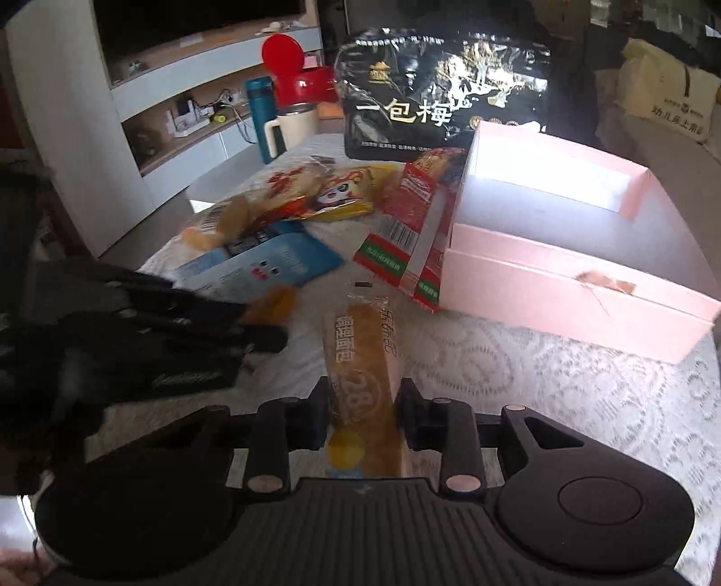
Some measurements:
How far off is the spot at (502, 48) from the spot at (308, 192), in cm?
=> 26.9 cm.
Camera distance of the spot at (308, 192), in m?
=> 0.300 m.
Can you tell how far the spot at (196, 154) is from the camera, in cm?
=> 164.5 cm.
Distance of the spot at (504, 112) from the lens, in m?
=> 0.304 m.
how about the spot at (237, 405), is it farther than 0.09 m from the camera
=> Yes.
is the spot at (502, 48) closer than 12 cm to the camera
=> No.
